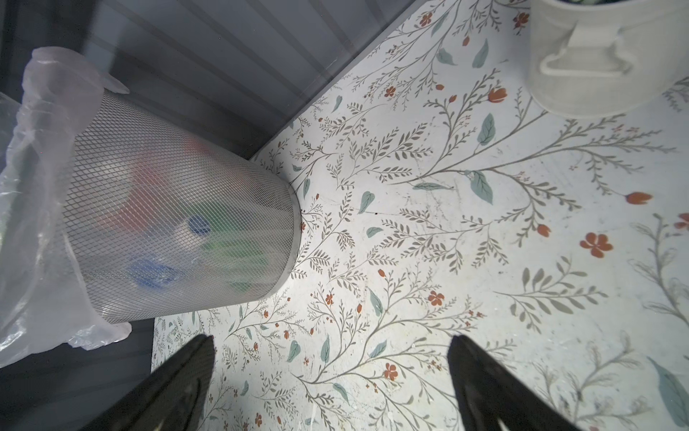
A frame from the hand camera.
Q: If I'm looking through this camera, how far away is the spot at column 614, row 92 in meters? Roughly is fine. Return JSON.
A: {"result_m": 0.17}
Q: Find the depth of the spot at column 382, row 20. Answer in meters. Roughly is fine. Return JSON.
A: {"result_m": 0.37}
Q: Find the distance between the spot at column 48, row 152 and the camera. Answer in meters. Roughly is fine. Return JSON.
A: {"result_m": 0.16}
